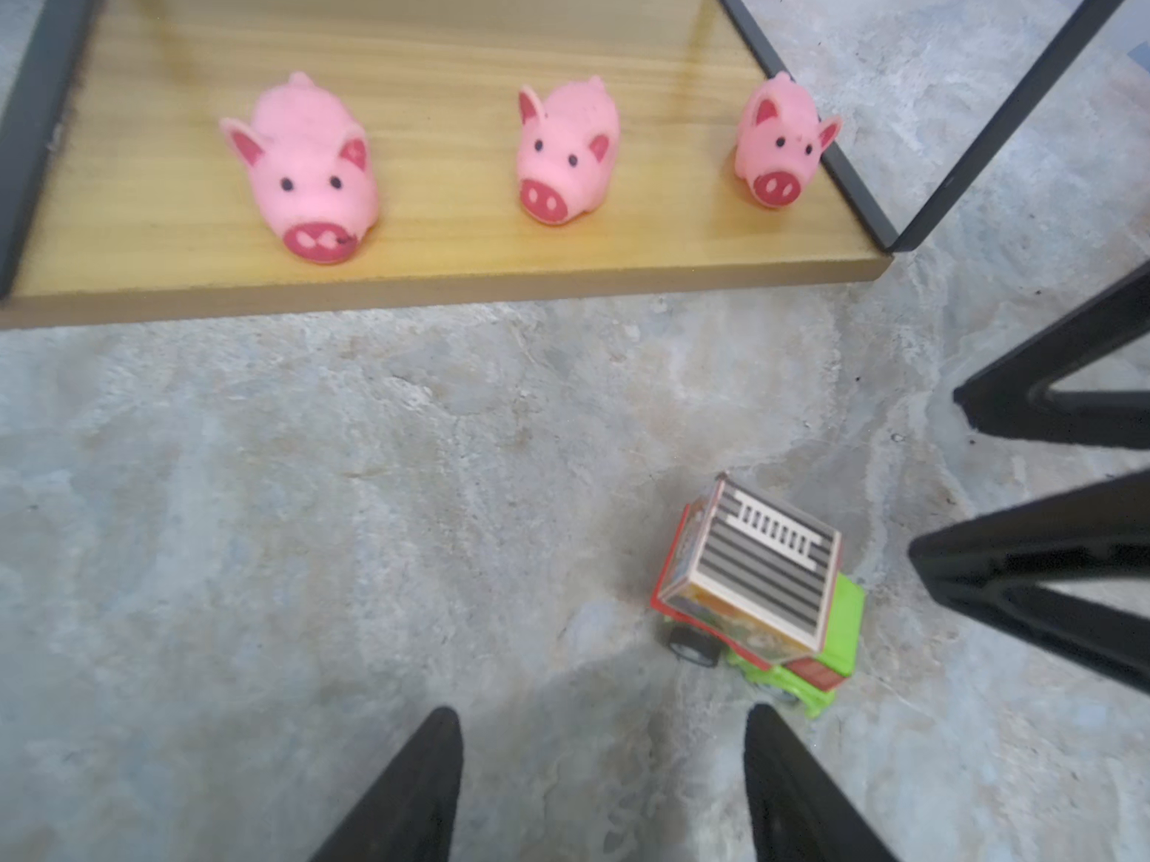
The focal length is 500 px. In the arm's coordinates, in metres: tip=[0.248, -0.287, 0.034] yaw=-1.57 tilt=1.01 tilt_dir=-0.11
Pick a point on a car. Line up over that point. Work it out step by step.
Car: at (758, 584)
Where the gripper would land: (582, 738)
Gap right in the picture ≈ 0.029 m
Gap up in the picture ≈ 0.024 m
Picture right, in the arm's axes = (cos(yaw), sin(yaw)) = (cos(-1.57), sin(-1.57)) = (0.001, -1.000)
Picture up, in the arm's axes = (-sin(yaw), cos(yaw)) = (1.000, 0.001)
Move = gap right · picture right + gap up · picture up = 0.029 · (0.001, -1.000) + 0.024 · (1.000, 0.001) = (0.024, -0.029) m
Target = tip + move = (0.248, -0.287) + (0.024, -0.029) = (0.272, -0.316) m
Length of the move = √(0.024² + (-0.029)²) = 0.038 m
Already lined up (within 0.02 m)? 0.038 ≥ 0.02, so no
